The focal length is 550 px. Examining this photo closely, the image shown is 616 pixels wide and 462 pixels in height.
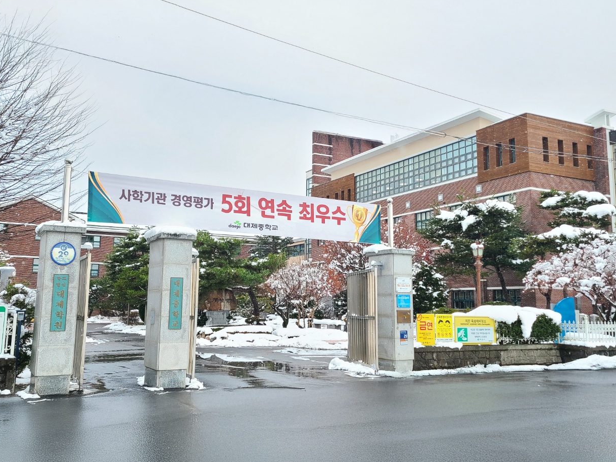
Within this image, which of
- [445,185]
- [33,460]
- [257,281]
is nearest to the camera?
[33,460]

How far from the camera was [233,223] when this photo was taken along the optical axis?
12722mm

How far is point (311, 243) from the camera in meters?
60.9

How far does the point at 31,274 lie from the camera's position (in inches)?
2024

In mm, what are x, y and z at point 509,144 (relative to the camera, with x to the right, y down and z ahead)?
(13694, -5855, 37474)

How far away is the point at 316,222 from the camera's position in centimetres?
1399

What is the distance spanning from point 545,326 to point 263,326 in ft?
55.7

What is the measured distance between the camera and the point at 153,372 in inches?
439

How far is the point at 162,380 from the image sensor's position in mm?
10985

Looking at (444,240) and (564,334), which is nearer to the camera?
(564,334)

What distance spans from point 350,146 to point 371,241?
5975 centimetres

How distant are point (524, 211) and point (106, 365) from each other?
95.6 ft

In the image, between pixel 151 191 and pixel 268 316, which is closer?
pixel 151 191

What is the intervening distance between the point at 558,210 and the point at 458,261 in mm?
7532

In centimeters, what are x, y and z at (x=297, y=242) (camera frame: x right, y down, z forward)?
(-124, 139, 6719)

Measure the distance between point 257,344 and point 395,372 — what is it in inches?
509

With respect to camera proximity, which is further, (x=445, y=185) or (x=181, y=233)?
(x=445, y=185)

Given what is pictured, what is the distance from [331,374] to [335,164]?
169 feet

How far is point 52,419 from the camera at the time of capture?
7923 millimetres

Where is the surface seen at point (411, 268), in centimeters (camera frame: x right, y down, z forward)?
(269, 97, 1441)

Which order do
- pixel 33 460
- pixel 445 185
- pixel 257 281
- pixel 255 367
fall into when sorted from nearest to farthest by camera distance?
pixel 33 460 → pixel 255 367 → pixel 257 281 → pixel 445 185

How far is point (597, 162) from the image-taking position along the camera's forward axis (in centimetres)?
3969

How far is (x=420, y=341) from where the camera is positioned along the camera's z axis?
50.2 feet
